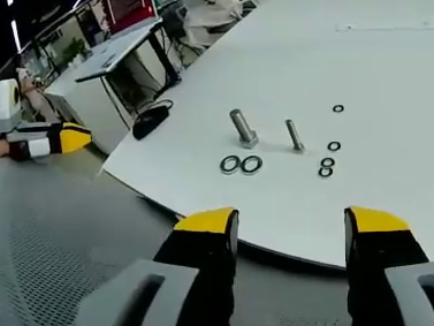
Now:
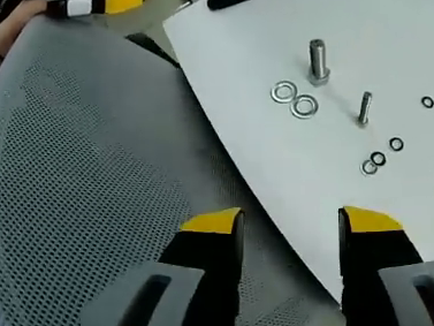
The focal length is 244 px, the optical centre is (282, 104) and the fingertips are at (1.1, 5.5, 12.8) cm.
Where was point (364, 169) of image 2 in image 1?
[321, 175]
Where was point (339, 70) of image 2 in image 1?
[262, 129]
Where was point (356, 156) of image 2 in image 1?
[309, 171]
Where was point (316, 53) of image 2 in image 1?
[237, 120]
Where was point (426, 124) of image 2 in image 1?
[347, 121]
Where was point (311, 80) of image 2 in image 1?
[245, 145]
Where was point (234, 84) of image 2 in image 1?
[188, 180]
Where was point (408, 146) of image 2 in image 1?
[343, 144]
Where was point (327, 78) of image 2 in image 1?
[256, 138]
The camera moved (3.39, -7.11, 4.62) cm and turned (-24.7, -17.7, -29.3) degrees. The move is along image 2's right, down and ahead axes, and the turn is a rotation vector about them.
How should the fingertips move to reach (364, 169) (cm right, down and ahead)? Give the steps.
Same point in image 1: (321, 175)
Lens distortion: small
With the camera's turn undone = (321, 175) rotated by (24.7, 17.7, 29.3) degrees = (383, 103)
Shift in y = 103 − 169 = -66 px
Pixels from centre = 103 − 104 = -1 px
Depth = (focal length × move down − pixels from centre × move ahead) ÷ shift = (244 × (-7.11) − (-1) × 4.62) ÷ (-66) = (-1734.84 − (-4.62)) ÷ (-66) = -1730.22 ÷ (-66) = 26.2 cm
Right of the camera ≈ 9.4 cm
Down from the camera ≈ 7.5 cm
Offset = (right, down, depth) − fingertips = (9.4, 7.5, 26.2) − (1.1, 5.5, 12.8) = (8.3, 2.0, 13.4) cm
Would the fingertips close on that exact spot? no
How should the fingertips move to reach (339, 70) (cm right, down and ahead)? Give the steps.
Same point in image 1: (262, 129)
Lens distortion: small
With the camera's turn undone = (262, 129) rotated by (24.7, 17.7, 29.3) degrees = (355, 30)
Shift in y = 30 − 70 = -40 px
Pixels from centre = 30 − 104 = -74 px
Depth = (focal length × move down − pixels from centre × move ahead) ÷ shift = (244 × (-7.11) − (-74) × 4.62) ÷ (-40) = (-1734.84 − (-341.88)) ÷ (-40) = -1392.96 ÷ (-40) = 34.8 cm
Right of the camera ≈ 8.3 cm
Down from the camera ≈ -4.9 cm
Offset = (right, down, depth) − fingertips = (8.3, -4.9, 34.8) − (1.1, 5.5, 12.8) = (7.2, -10.4, 22.0) cm
Would the fingertips close on that exact spot? no
